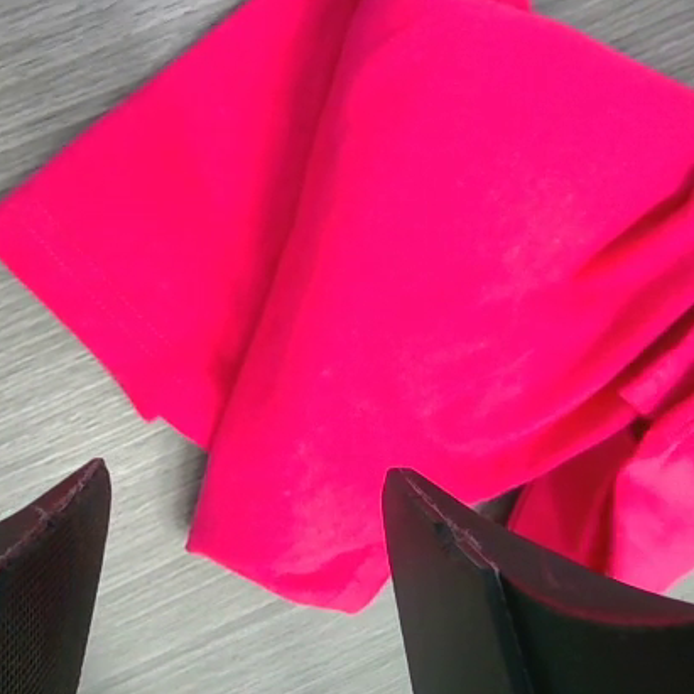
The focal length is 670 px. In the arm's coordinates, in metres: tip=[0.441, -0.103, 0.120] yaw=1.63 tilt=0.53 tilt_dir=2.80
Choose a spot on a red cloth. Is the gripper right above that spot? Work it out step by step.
Red cloth: pixel (402, 225)
Spot straight below the gripper: (194, 346)
Offset right in the image ~ 0.065 m
Offset up in the image ~ 0.043 m
Image right, in the arm's axes = (cos(yaw), sin(yaw)) = (cos(1.63), sin(1.63)) = (-0.059, 0.998)
Image up, in the arm's axes = (-sin(yaw), cos(yaw)) = (-0.998, -0.059)
Move = offset right * image right + offset up * image up = 0.065 * (-0.059, 0.998) + 0.043 * (-0.998, -0.059) = (-0.047, 0.062) m
New position = tip + move = (0.441, -0.103) + (-0.047, 0.062) = (0.394, -0.041) m
Distance to move = sqrt((-0.047)**2 + 0.062**2) = 0.078 m
Lined up (within 0.02 m)? 0.078 >= 0.02, so no
